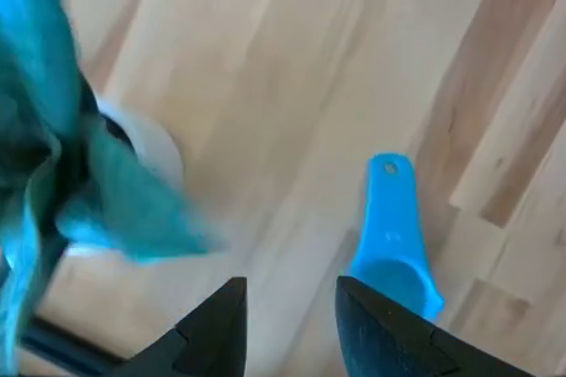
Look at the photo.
- How far is the plant at (4,168) displaced vertically from the end effector's aim, in the end effector frame, in centimetres?
- 1.9cm up
- Compute the distance along the gripper's forward axis from the finger tips to the plant at (4,168).
(A) 15.8cm
(B) 7.9cm
(C) 31.7cm
(D) 4.0cm
- (B) 7.9cm
- Check: the plant at (4,168) lies to the left of the end effector?
(A) Yes
(B) No
- (A) Yes
